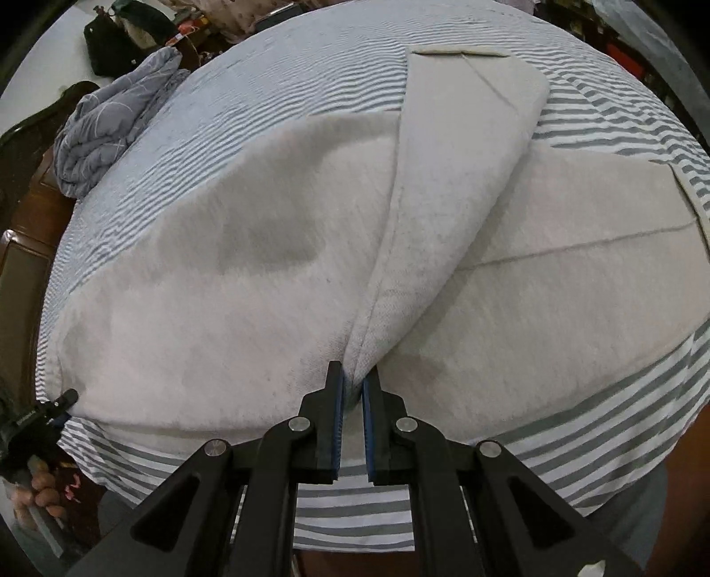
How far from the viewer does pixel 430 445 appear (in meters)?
0.07

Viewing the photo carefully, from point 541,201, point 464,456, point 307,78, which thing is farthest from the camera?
point 307,78

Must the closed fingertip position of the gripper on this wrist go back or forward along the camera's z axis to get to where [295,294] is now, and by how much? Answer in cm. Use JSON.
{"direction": "forward", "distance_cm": 4.6}

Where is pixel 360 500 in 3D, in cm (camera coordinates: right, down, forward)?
(0.4, 11.4, 12.8)

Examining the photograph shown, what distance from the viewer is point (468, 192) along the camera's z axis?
6.20 inches

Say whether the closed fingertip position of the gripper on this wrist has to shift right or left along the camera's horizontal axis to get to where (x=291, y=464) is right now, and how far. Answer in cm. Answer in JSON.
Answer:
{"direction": "left", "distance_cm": 1.9}

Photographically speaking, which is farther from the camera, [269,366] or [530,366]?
[269,366]

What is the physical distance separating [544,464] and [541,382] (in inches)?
2.01

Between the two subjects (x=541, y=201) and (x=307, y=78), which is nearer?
(x=541, y=201)

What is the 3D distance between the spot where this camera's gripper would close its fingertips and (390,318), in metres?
0.03

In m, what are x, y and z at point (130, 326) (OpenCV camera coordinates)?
(-0.236, 0.025, 0.219)

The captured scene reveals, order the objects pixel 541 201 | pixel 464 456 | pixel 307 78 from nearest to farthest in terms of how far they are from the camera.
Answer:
1. pixel 464 456
2. pixel 541 201
3. pixel 307 78

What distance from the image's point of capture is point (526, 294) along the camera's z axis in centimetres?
13.3

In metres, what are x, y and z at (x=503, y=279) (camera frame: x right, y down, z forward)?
(0.086, -0.013, 0.139)

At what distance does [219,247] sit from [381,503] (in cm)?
21.7

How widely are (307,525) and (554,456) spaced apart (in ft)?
0.51

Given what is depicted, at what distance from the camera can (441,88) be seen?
0.691 ft

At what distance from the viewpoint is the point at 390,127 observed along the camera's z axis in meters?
0.19

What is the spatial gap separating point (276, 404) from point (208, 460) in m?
0.10

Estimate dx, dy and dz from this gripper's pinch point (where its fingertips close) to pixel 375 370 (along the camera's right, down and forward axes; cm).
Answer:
(0.9, -0.4, -0.3)

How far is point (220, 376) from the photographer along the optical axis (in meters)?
0.18

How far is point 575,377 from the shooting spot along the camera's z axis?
0.11 meters

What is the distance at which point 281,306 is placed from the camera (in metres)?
0.18

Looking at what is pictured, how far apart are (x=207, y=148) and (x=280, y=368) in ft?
1.07

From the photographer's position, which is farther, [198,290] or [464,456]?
[198,290]

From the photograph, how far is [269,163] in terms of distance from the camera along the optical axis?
0.19 metres

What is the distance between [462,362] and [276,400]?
0.11m
